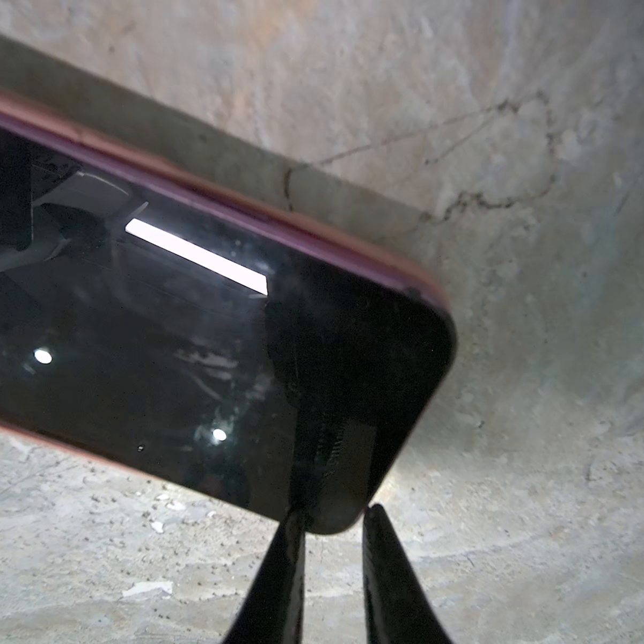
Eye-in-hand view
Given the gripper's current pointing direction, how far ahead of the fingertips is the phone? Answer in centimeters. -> 0.6cm
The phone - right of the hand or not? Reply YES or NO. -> NO
